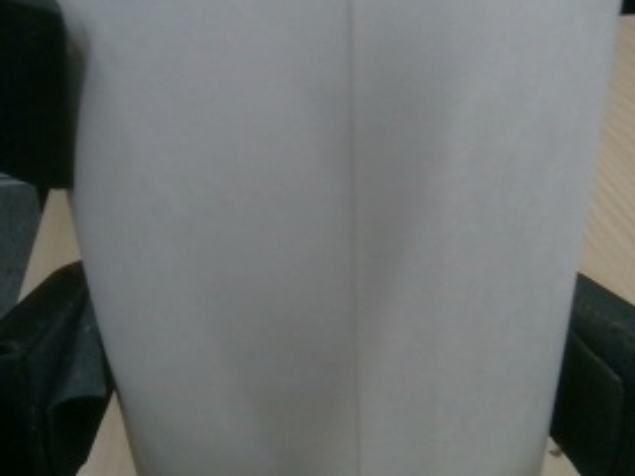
[request] depth of pixel (564, 157)
A) 6 cm
B) 12 cm
C) 3 cm
D) 1 cm
[reply] A
[request] how far away is pixel (615, 233) from the camera in this shot
A) 27 cm
B) 114 cm
C) 235 cm
D) 55 cm
[reply] A
[request] What's the straight distance from pixel (557, 47) over to pixel (606, 201)?
A) 26 cm
B) 43 cm
C) 71 cm
[reply] A
